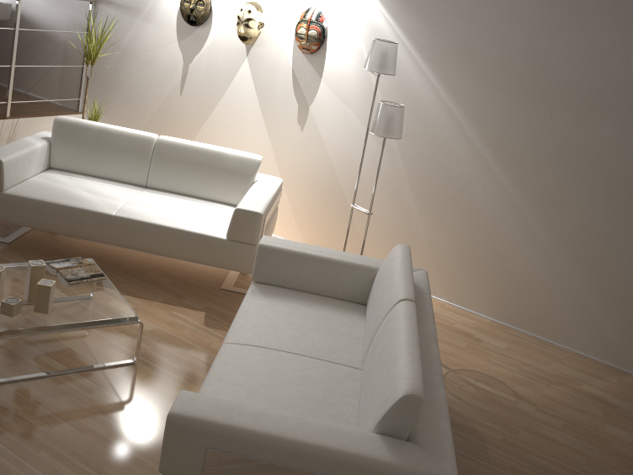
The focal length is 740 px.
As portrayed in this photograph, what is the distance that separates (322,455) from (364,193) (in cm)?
312

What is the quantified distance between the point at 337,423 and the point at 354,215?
2.69 meters

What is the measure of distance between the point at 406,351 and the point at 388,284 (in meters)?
0.75

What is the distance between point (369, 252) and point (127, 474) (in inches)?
108

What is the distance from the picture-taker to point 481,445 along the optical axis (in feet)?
11.7

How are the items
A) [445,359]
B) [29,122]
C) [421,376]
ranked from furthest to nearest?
[29,122], [445,359], [421,376]

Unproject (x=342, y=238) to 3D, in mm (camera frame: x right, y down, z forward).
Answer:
(187, 4, 5431)

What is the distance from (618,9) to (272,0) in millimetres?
2428

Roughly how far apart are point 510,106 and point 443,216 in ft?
2.86

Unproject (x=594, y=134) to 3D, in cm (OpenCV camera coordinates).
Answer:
(167, -62, 440)

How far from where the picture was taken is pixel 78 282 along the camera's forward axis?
371 centimetres

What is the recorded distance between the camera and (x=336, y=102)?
523 centimetres

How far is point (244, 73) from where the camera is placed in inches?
219

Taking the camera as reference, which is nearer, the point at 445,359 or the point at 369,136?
the point at 445,359

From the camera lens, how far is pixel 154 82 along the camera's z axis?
238 inches

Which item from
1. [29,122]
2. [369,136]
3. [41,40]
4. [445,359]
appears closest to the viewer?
[445,359]

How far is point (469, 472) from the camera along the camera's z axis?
3.37 m

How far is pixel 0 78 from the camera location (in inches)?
276

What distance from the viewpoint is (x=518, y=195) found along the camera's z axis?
4715mm

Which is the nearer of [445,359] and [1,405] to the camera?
[1,405]

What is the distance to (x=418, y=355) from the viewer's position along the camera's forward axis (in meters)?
2.62

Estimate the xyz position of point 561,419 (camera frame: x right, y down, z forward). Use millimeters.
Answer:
(1243, 908, 3937)
